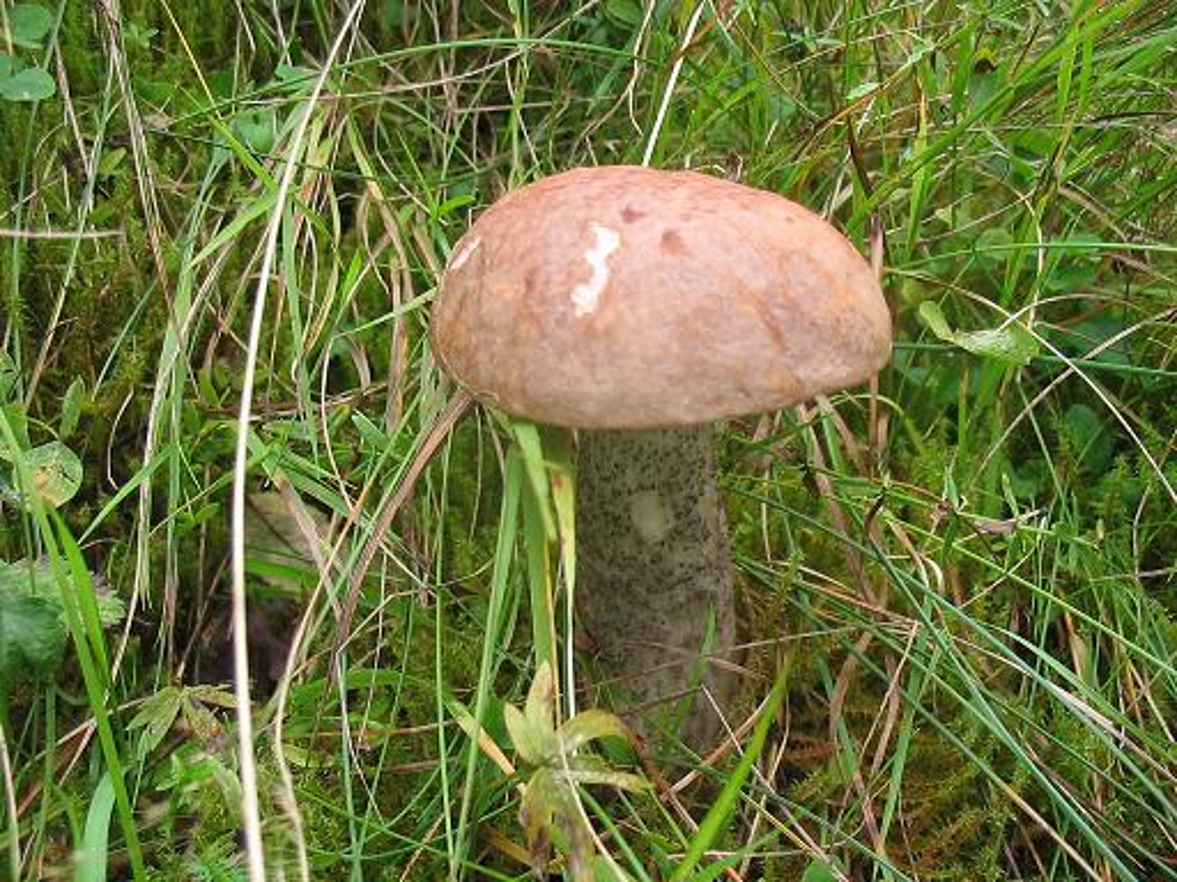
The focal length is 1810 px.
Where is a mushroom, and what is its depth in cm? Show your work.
Position in the image: (654, 382)
Edges: (644, 171), (690, 745)
Size in pixels = √((690 − 644)² + (745 − 171)²) = 576 px
Physical size ≈ 11.3 cm
Distance from the camera = focal length × physical size / size in pixels = 1810 × 11.3 / 576 = 35.5 cm
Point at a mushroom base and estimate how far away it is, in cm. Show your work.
Position in the image: (658, 575)
Edges: (635, 432), (686, 743)
Size in pixels = √((686 − 635)² + (743 − 432)²) = 315 px
Physical size ≈ 7.2 cm
Distance from the camera = focal length × physical size / size in pixels = 1810 × 7.2 / 315 = 41.4 cm
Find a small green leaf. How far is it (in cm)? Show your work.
Position in the image: (982, 341)
Edges: (920, 318), (1035, 354)
Size in pixels = √((1035 − 920)² + (354 − 318)²) = 121 px
Physical size ≈ 2.8 cm
Distance from the camera = focal length × physical size / size in pixels = 1810 × 2.8 / 121 = 41.9 cm
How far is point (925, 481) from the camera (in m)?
0.476
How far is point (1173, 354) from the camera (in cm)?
47.9
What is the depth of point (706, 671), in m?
0.427
